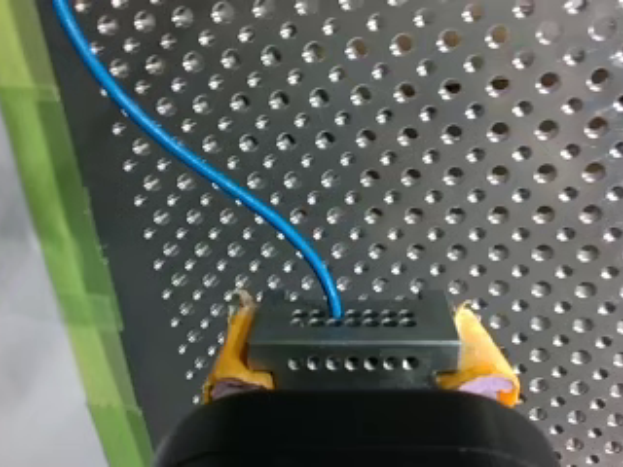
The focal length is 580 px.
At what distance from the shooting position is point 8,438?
472 millimetres

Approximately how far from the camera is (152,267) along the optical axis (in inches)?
13.71

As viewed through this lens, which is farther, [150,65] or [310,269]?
[310,269]

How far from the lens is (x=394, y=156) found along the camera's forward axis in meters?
0.281

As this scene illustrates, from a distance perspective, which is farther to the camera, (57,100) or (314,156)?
(57,100)

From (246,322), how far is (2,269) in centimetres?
32.2

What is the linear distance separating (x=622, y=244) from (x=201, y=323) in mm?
235

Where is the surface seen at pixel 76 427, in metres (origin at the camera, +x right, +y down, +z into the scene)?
(-0.172, 0.143, 0.439)

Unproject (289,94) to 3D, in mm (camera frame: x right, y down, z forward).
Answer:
(-10, -65, 279)

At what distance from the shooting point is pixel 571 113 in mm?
247

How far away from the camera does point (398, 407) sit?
0.084m

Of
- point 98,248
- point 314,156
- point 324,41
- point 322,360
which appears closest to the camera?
point 322,360

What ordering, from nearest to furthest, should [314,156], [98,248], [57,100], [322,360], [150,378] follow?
[322,360] → [314,156] → [57,100] → [98,248] → [150,378]

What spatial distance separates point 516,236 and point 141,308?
22.6 centimetres

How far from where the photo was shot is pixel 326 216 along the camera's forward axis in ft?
0.990

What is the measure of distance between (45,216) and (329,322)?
0.285 meters

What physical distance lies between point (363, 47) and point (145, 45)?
0.106 metres

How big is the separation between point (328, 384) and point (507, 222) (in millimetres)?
188

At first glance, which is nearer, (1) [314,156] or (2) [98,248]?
(1) [314,156]

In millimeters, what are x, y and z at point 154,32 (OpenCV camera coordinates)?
(-74, -95, 285)

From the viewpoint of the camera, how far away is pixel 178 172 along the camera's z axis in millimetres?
314

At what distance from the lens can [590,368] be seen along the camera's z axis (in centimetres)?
29.7

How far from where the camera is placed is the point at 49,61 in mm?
307
